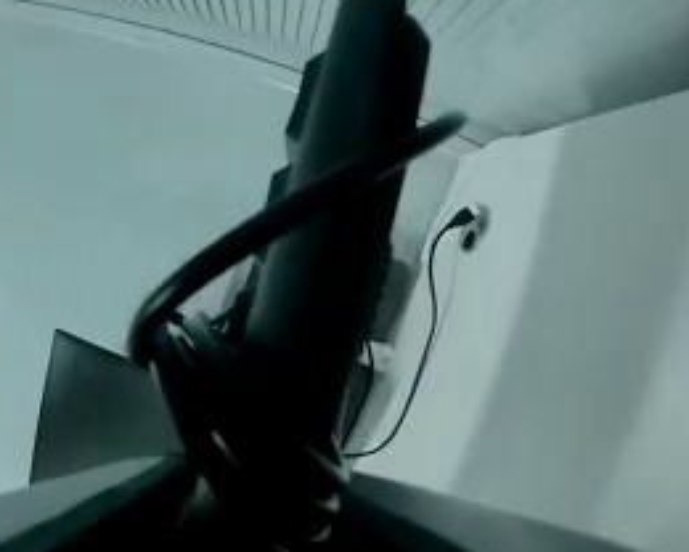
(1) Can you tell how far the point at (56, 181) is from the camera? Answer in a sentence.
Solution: I'd estimate 559 millimeters.
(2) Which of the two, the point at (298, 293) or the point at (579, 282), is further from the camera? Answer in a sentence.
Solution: The point at (579, 282) is the more distant one.
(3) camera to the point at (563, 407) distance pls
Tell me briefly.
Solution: 307 millimeters from the camera.
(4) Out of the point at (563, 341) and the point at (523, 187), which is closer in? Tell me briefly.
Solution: Closer: the point at (563, 341)
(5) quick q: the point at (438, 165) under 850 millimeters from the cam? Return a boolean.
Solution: true
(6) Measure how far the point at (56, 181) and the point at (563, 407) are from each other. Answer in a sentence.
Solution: They're about 757 millimeters apart.
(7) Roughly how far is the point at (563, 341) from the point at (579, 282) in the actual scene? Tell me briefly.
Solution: Around 50 millimeters.
